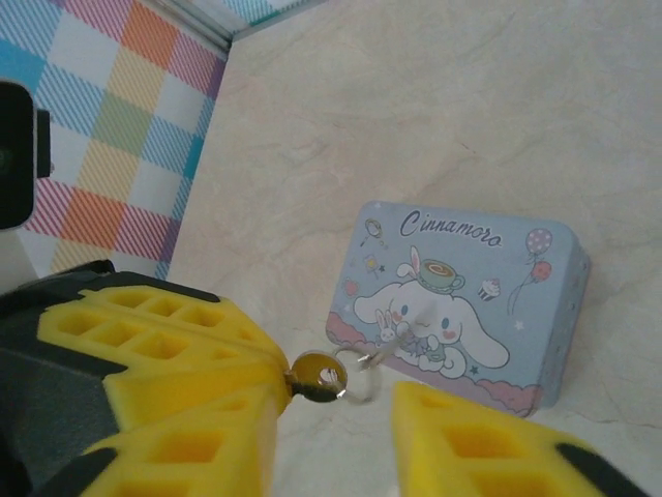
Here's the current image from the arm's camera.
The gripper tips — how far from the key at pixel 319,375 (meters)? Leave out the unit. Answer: 0.012
